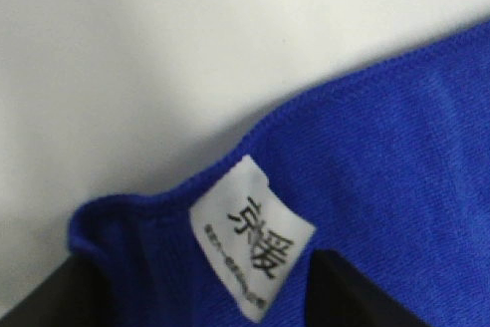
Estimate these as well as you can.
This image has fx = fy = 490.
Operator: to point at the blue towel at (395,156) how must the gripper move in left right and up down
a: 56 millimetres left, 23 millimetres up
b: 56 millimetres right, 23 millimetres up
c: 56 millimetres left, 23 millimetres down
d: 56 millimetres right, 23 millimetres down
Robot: b
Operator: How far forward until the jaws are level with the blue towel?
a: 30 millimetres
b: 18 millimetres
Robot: a
